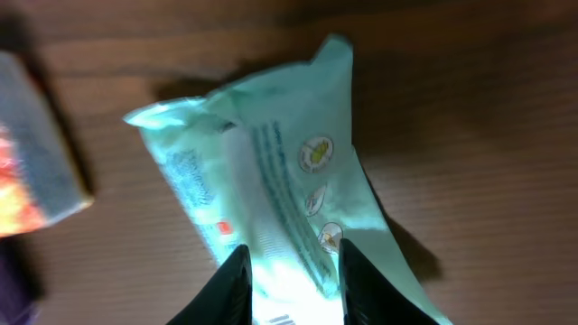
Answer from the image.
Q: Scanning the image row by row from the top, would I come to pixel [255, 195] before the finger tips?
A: yes
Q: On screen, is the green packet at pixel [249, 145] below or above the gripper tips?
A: above
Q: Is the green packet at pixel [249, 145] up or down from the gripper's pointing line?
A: up
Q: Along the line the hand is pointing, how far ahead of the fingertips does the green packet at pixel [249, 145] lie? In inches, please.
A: 1.1
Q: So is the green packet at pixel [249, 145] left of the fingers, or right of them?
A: left
